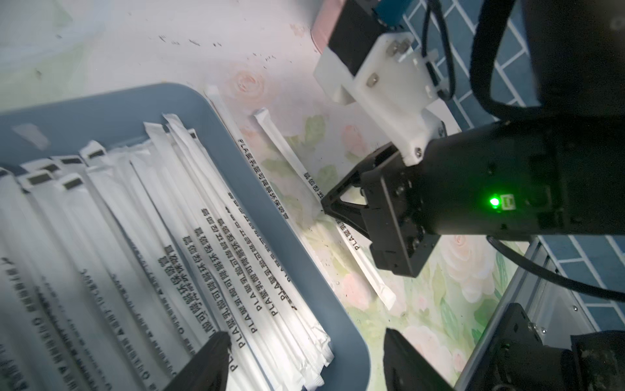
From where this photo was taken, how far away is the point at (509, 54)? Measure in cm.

41.2 centimetres.

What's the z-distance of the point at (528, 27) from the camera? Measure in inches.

2.6 inches.

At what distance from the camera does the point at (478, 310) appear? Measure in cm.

30.8 centimetres.

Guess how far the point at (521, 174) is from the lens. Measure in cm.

8.8 centimetres.

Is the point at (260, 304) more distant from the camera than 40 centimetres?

No.

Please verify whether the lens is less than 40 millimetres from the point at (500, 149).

No.

